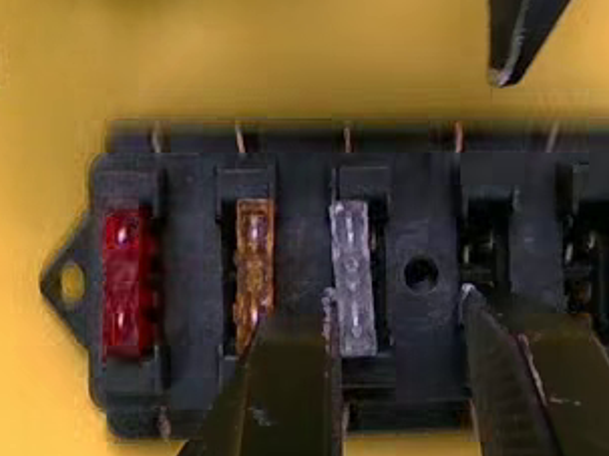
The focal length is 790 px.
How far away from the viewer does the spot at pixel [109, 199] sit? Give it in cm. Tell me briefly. 11.3 cm.
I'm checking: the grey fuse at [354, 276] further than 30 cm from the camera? Nope
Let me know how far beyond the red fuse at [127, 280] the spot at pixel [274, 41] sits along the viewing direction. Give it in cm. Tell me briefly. 2.9 cm more distance.
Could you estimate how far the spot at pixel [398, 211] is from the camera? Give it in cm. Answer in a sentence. It's 11.6 cm away.
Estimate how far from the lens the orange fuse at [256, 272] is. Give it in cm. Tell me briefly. Somewhere near 11.2 cm.
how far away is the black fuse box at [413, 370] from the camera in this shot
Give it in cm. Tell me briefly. Around 11.4 cm.
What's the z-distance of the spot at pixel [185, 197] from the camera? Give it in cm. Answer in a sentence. I'd estimate 11.5 cm.
